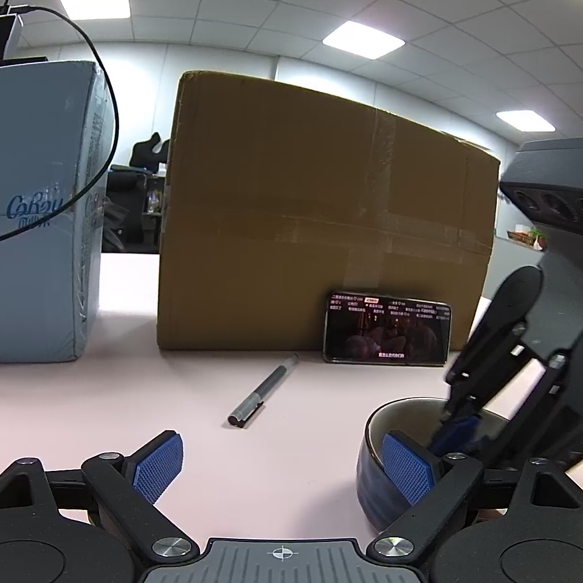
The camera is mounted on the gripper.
Locate the grey pen and estimate the distance from the camera (centimeters).
Answer:
(264, 390), 31.0 cm
Where in the image can you see the lit phone?
Answer:
(388, 329)
